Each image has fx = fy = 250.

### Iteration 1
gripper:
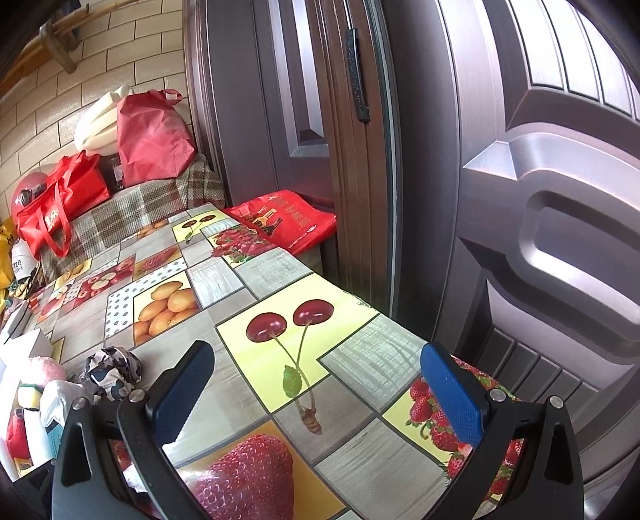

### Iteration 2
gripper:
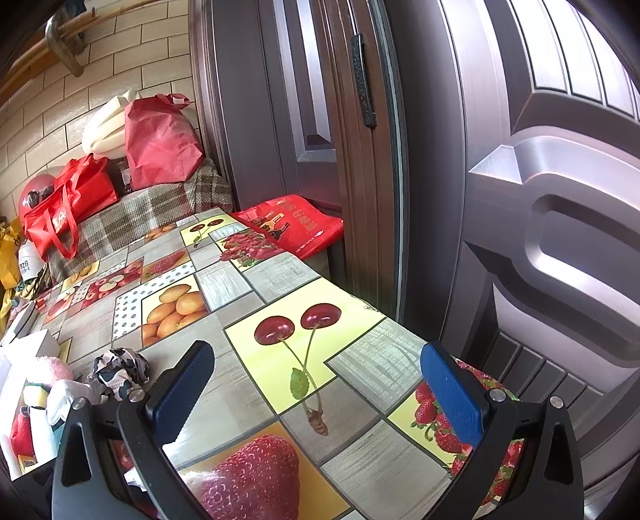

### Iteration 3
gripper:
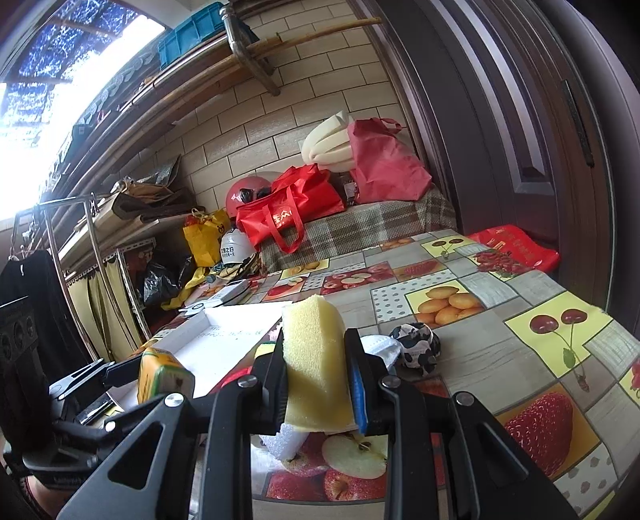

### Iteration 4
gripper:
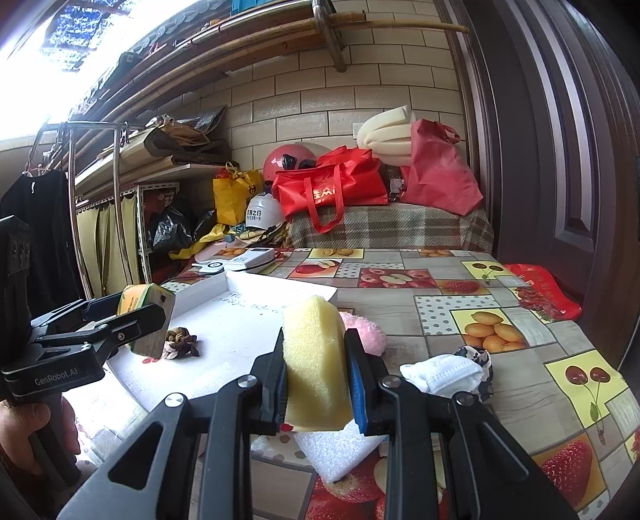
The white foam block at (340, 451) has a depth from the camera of 5.3 inches.
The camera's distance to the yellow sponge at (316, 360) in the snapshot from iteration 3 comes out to 3.5 inches.
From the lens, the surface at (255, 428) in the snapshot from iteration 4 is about 2.6 inches away.
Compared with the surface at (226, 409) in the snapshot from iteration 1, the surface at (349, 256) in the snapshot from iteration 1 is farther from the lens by 11.0 inches.
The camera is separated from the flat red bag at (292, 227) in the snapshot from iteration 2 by 27.3 inches.
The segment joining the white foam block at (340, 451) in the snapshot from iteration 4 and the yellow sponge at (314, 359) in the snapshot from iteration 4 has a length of 4.0 inches.
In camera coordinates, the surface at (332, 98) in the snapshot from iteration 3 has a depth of 40.4 inches.
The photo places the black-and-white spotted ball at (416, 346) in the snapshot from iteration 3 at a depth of 8.8 inches.
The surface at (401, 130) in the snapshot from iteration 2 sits 10.7 inches from the camera.
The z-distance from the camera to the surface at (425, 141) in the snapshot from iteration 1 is 13.2 inches.
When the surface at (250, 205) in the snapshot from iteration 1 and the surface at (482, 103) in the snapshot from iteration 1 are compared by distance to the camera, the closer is the surface at (482, 103) in the snapshot from iteration 1.
